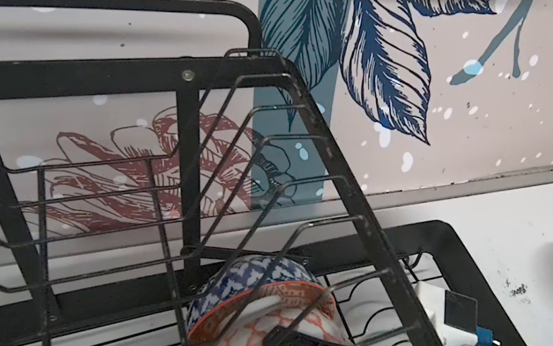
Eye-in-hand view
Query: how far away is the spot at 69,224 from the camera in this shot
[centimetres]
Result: 49.8 centimetres
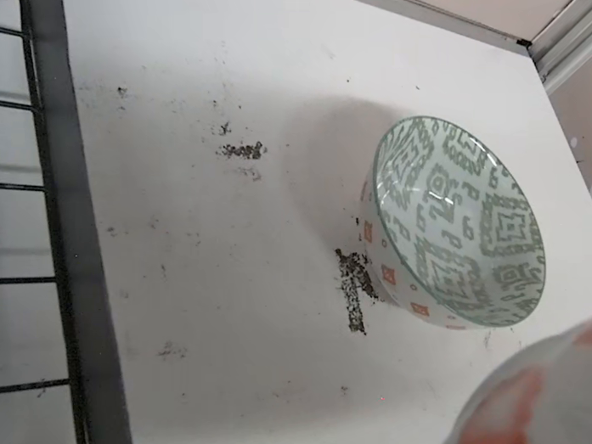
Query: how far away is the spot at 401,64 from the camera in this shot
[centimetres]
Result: 43.4 centimetres
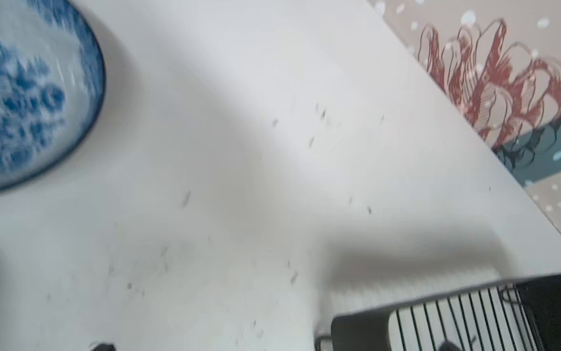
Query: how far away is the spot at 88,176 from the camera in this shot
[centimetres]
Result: 19.6 centimetres
